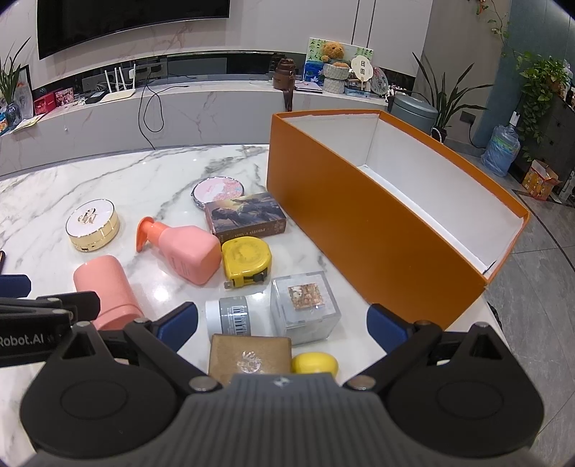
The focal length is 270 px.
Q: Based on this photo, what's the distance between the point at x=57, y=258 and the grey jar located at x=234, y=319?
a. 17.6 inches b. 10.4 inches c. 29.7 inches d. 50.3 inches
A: b
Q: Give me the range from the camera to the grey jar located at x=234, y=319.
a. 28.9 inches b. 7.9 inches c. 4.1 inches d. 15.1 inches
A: b
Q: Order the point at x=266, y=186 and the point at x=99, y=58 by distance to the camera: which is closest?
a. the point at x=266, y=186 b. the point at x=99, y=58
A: a
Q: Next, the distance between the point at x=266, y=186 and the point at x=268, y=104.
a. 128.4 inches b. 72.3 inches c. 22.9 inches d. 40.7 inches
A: d
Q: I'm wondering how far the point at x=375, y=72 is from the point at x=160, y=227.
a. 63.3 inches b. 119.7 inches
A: a
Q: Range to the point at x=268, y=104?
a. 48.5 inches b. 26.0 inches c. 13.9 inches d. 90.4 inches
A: a
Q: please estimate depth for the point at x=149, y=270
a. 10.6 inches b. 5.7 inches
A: a
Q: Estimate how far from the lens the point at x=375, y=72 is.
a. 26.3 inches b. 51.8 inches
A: b
